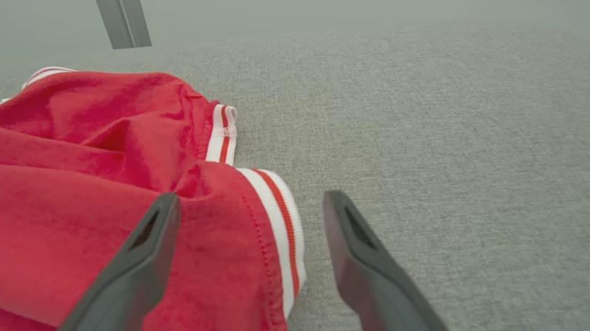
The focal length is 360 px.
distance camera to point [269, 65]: 30.3cm
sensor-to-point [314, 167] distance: 20.3cm
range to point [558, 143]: 22.8cm
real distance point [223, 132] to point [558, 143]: 19.2cm
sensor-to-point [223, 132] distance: 21.1cm
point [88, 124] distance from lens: 18.4cm
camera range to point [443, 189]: 19.4cm
